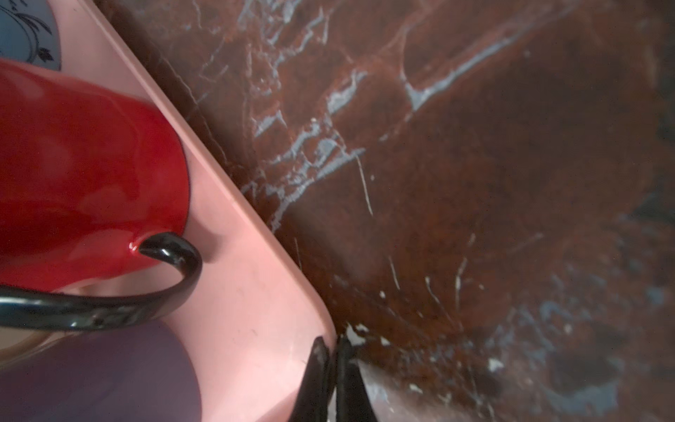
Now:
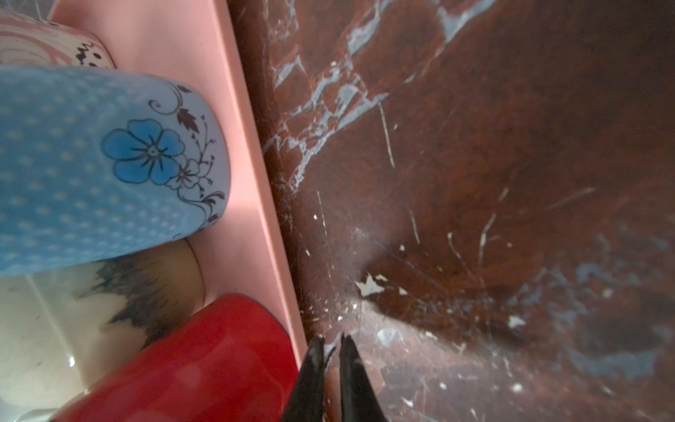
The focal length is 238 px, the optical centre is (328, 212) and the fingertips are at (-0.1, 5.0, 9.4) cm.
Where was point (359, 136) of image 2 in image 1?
[338, 185]
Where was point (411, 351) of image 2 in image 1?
[396, 410]
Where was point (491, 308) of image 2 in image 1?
[471, 353]
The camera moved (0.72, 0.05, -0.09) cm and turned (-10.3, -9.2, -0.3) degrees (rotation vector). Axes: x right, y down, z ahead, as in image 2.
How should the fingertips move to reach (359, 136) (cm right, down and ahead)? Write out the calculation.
Match in image 1: (338, 185)
Lens distortion: small
With the camera's turn undone = (338, 185) rotated by (10.3, 9.2, 0.3) degrees = (378, 139)
Shift in x = 378 - 359 = 19 px
Pixels from centre = 378 - 328 = 50 px
Depth = (focal length * move right - pixels from centre * move ahead) / shift = (238 * 0.72 - 50 * (-0.09)) / 19 = (171.36 - (-4.5)) / 19 = 175.86 / 19 = 9.3 cm
Right of the camera ~ 1.2 cm
Down from the camera ~ -2.8 cm
From the fingertips = (right, down, depth) - fingertips = (1.2, -2.8, 9.3) - (-0.1, 5.0, 9.4) = (1.3, -7.8, -0.1) cm
Is that point where the fingertips would close? no
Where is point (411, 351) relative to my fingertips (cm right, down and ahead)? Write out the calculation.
Match in image 1: (396, 410)
Lens distortion: small
With the camera's turn undone = (396, 410) rotated by (10.3, 9.2, 0.3) degrees = (428, 355)
Shift in x = 428 - 411 = 17 px
Pixels from centre = 428 - 328 = 100 px
Depth = (focal length * move right - pixels from centre * move ahead) / shift = (238 * 0.72 - 100 * (-0.09)) / 17 = (171.36 - (-9)) / 17 = 180.36 / 17 = 10.6 cm
Right of the camera ~ 3.7 cm
Down from the camera ~ 5.8 cm
From the fingertips = (right, down, depth) - fingertips = (3.7, 5.8, 10.6) - (-0.1, 5.0, 9.4) = (3.8, 0.8, 1.2) cm
Is that point where the fingertips would close? maybe
